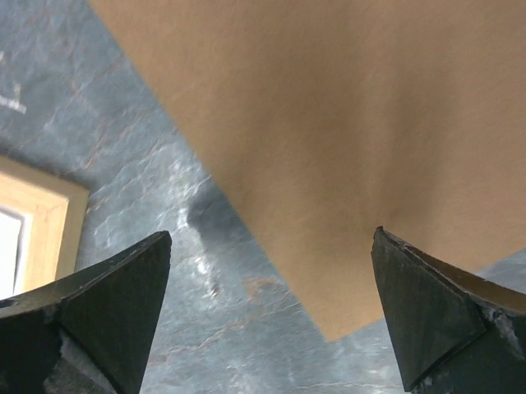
Prompt: How much reach is still needed along the approach axis to get level with the brown board at (415, 116)?
Response: 3 centimetres

Prompt: How far apart sideways are the gripper tips and the brown board at (415, 116), and in what direction?
Response: 6 centimetres to the right

